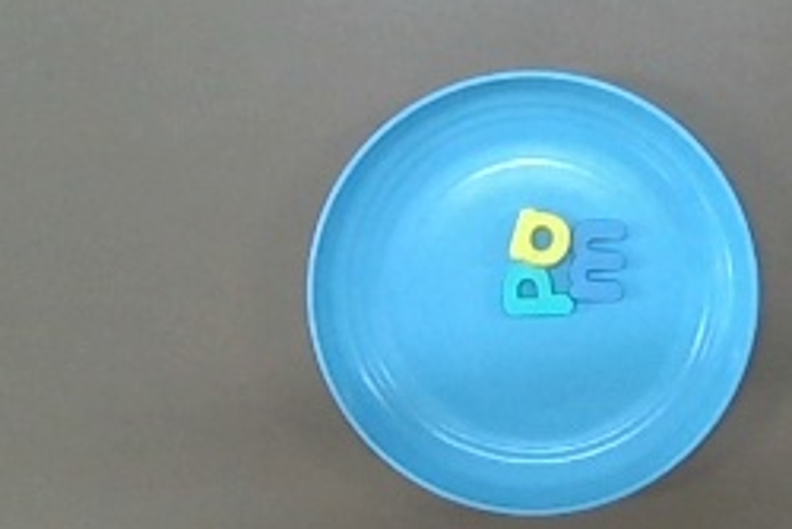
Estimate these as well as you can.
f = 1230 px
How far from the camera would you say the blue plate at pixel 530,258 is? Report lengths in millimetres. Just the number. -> 550
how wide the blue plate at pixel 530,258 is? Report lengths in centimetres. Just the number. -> 19.5
